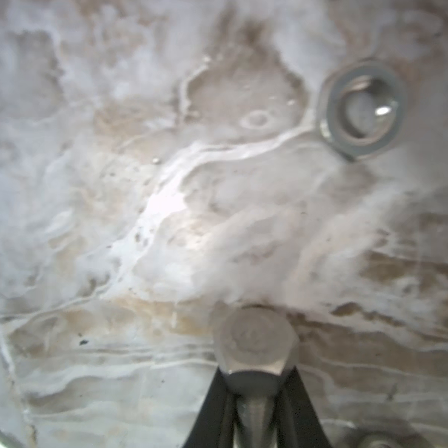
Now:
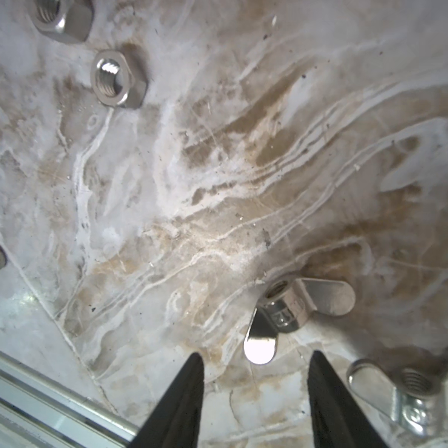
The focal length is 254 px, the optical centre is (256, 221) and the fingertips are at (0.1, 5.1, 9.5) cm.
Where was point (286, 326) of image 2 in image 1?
out of view
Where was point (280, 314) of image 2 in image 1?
out of view
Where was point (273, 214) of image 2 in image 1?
[418, 377]
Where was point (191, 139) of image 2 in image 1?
[388, 247]
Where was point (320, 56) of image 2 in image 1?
out of view
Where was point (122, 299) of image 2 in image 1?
[143, 353]
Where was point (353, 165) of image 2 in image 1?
out of view
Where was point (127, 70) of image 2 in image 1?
[393, 118]
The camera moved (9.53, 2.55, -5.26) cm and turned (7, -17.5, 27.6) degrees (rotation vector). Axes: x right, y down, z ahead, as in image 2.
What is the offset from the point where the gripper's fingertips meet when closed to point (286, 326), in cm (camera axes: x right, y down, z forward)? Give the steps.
Match in image 1: out of view, so can't triangulate
Depth by eye ≈ 11.1 cm
Right of the camera ≈ 1.3 cm
Down from the camera ≈ 4.3 cm
From the fingertips = (right, down, depth) - fingertips = (1.3, 4.3, 11.1) - (0.1, 5.1, 9.5) = (1.2, -0.8, 1.6) cm
Between the fingers? no
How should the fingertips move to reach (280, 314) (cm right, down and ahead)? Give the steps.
Match in image 1: out of view, so can't triangulate
Depth by eye ≈ 10.9 cm
Right of the camera ≈ 1.1 cm
Down from the camera ≈ 3.8 cm
From the fingertips = (right, down, depth) - fingertips = (1.1, 3.8, 10.9) - (0.1, 5.1, 9.5) = (1.0, -1.3, 1.4) cm
Between the fingers? no
